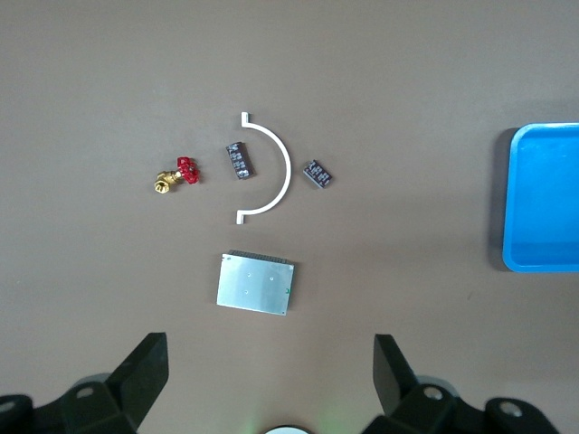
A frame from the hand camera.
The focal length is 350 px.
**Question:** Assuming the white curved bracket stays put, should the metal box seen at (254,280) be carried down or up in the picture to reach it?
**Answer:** up

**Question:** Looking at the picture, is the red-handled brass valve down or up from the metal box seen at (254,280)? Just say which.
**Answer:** up

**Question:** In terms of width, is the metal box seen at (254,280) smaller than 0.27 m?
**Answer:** Yes.

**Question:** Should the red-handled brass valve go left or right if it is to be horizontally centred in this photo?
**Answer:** right

